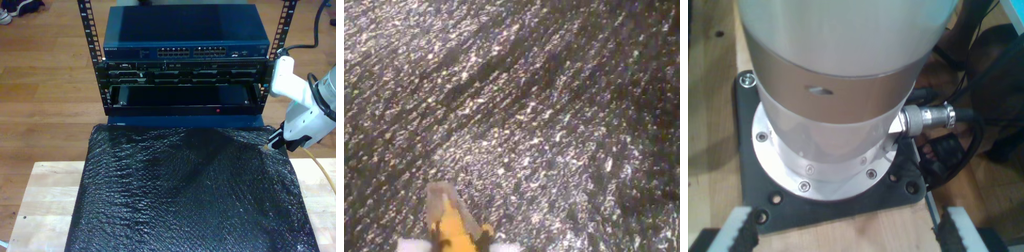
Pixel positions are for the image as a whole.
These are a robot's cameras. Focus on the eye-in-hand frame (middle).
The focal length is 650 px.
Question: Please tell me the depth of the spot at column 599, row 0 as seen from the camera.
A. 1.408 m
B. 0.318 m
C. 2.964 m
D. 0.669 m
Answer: B.

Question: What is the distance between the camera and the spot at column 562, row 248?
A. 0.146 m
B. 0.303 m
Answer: B.

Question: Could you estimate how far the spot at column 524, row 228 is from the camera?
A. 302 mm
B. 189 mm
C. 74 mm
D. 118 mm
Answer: A.

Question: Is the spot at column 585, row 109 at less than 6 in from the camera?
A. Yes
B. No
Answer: B.

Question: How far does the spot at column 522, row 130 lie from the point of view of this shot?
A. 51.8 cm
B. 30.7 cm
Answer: B.

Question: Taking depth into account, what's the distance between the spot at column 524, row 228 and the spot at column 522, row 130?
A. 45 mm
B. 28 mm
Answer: A.

